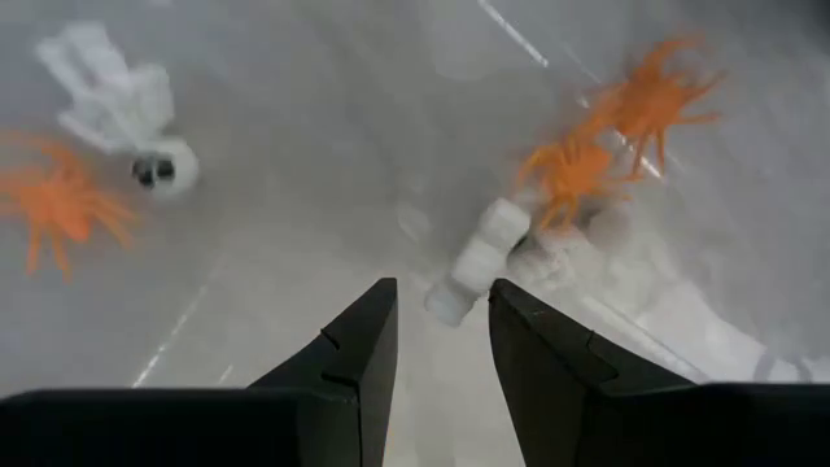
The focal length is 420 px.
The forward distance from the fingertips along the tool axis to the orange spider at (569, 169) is 0.7 inches.
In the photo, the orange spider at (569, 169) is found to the right of the gripper.
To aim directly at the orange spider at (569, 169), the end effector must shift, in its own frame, up.
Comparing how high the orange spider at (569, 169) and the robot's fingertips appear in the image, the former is higher.
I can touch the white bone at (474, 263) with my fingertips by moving 0.2 inches to the right, 0.3 inches up and 0.3 inches forward.
